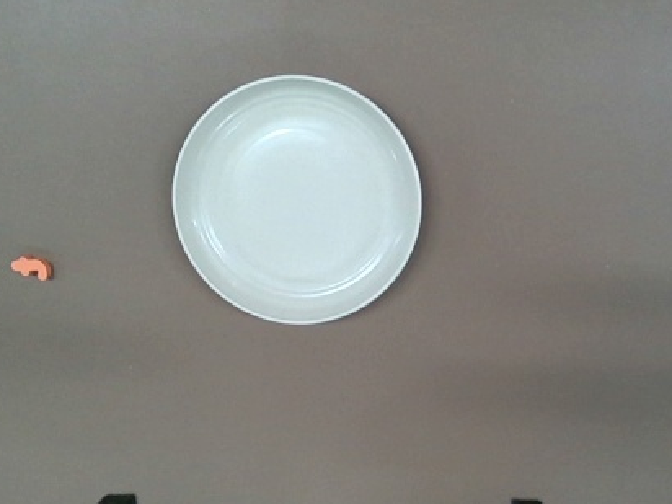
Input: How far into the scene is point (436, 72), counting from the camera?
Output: 0.500 m
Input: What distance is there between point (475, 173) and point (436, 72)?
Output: 0.086 m
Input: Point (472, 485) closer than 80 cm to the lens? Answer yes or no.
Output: yes
